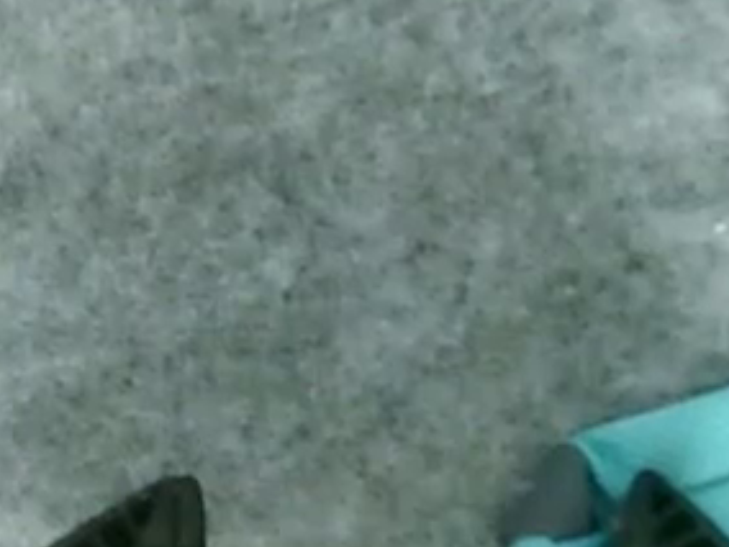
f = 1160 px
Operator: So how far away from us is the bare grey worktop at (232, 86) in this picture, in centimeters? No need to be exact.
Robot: I'd estimate 11 cm.
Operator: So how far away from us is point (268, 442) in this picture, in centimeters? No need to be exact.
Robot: I'd estimate 12 cm.
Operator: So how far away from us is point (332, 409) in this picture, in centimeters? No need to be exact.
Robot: I'd estimate 12 cm.
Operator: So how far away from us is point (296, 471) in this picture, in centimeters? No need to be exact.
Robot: I'd estimate 12 cm.
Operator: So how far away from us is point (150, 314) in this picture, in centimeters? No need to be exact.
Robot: I'd estimate 12 cm.
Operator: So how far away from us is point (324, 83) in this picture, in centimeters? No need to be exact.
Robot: I'd estimate 11 cm.
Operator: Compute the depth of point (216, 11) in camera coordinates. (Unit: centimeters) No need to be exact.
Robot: About 11 cm from the camera.
